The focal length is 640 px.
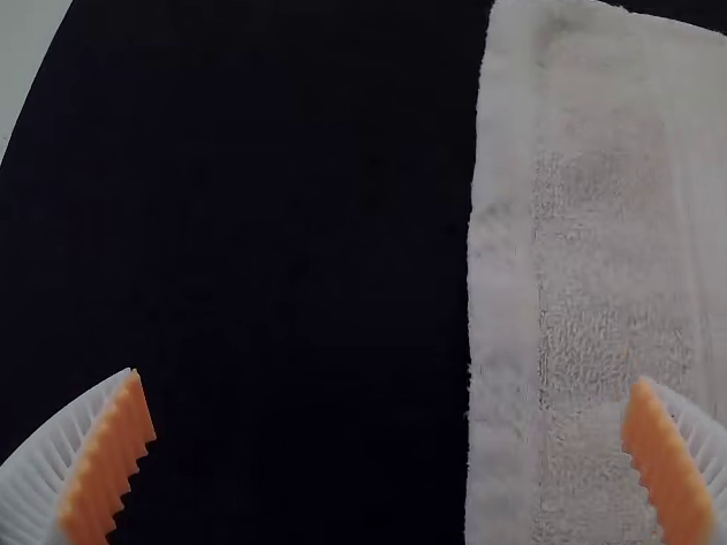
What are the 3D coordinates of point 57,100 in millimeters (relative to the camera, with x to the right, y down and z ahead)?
(-131, -73, 229)

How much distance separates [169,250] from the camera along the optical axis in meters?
0.189

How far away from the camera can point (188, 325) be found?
0.586ft

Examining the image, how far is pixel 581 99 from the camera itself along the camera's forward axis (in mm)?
195

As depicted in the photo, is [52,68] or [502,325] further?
[52,68]

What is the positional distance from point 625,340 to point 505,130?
2.97 inches

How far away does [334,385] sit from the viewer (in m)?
0.165

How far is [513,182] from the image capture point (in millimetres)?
184

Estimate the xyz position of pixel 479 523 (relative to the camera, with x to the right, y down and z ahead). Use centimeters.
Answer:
(2.8, 6.2, 14.5)

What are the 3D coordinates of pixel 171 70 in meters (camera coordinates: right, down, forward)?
(-0.075, -0.078, 0.224)

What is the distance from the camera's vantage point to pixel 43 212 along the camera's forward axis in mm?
205

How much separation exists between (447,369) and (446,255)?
3.3 centimetres

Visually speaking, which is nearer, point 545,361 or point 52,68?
point 545,361

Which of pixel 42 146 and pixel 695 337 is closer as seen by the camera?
pixel 695 337

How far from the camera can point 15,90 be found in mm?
241

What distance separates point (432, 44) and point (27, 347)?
175mm

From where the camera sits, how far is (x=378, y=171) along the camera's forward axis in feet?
0.623

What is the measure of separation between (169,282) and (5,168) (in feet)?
0.352

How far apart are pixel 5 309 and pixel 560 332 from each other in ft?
0.593

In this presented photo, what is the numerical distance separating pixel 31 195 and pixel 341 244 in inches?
4.99

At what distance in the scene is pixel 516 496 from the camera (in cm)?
14.7
